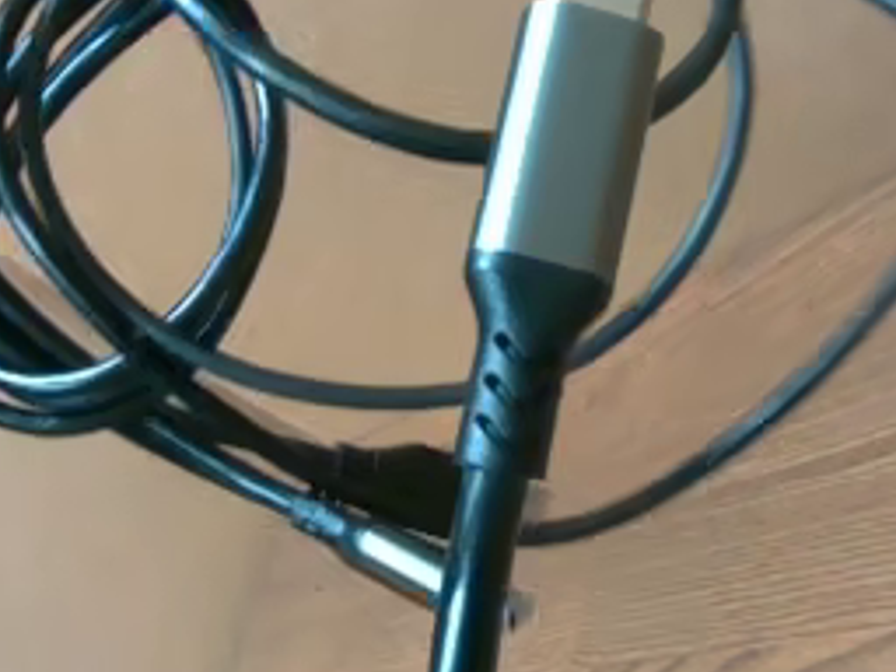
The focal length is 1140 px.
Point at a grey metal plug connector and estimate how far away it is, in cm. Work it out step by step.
Pixel: (572, 85)
Endpoints: (508, 95), (645, 124)
Apparent span = sqrt((645 - 508)^2 + (124 - 95)^2) = 140 px
Real span: about 1.2 cm
Depth = focal length * real span / apparent span = 1140 * 1.2 / 140 = 9.8 cm
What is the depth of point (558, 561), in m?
0.68
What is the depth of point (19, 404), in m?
0.20
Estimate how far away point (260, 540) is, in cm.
111.1
